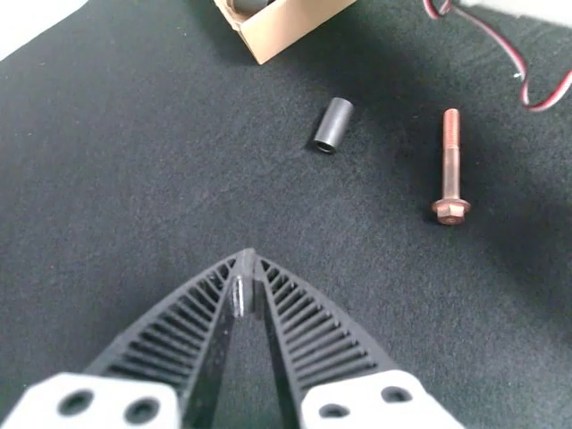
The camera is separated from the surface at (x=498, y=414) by 8 inches.
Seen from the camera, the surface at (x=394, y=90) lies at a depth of 11 inches.
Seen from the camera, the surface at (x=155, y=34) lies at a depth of 15 inches.
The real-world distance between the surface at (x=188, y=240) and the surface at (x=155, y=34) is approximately 8 inches.
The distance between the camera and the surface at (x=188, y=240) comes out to 11 inches.
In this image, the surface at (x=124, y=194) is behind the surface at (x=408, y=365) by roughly 4 inches.
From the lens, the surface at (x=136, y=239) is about 12 inches away.
